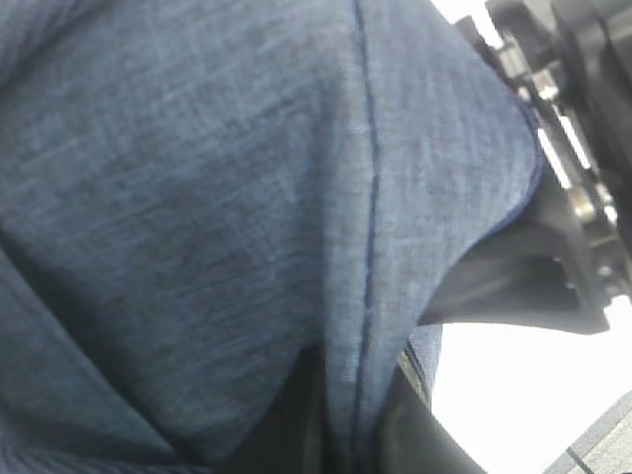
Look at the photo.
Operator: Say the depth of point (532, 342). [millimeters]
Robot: 416
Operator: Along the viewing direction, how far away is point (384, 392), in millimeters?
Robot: 96
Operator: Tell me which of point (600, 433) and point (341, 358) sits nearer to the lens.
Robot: point (341, 358)
